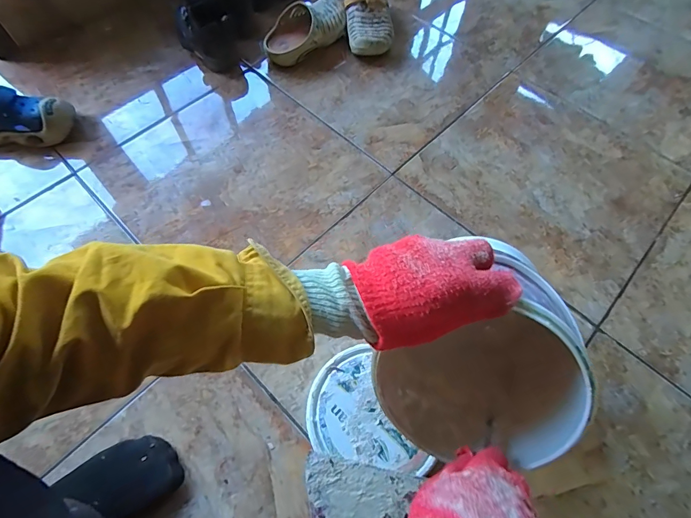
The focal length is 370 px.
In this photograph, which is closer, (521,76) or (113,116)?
(113,116)

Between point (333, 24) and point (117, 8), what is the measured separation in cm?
50.2

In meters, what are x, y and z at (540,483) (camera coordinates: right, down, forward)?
(0.242, 0.279, 0.470)

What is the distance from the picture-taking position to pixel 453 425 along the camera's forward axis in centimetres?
41.3

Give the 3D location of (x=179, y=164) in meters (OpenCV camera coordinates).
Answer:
(-0.301, -0.172, 0.655)

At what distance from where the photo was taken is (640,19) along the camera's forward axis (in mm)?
912

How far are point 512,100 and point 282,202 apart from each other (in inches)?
20.73

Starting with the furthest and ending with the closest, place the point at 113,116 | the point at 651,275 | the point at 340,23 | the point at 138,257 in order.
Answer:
the point at 340,23
the point at 113,116
the point at 651,275
the point at 138,257

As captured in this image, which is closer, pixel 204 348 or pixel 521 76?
pixel 204 348

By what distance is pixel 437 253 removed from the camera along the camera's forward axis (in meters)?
0.288

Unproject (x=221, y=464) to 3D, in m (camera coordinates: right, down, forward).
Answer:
(-0.155, 0.255, 0.456)

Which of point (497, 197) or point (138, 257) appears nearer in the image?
point (138, 257)

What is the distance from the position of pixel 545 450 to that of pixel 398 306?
19.7cm

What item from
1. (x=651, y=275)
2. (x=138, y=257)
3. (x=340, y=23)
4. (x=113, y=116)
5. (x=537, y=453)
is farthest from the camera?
(x=340, y=23)

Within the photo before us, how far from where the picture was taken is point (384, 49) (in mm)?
777

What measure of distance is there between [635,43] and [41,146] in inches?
50.10

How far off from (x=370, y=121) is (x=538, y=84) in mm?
379

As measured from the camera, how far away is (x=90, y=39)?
2.674 ft

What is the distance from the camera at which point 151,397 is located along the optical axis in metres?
0.485

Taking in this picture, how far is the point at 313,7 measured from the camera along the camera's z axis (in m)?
0.780

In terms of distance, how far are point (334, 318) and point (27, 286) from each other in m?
0.195

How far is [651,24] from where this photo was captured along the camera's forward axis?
0.903 metres

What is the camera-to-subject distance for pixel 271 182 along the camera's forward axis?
25.62 inches
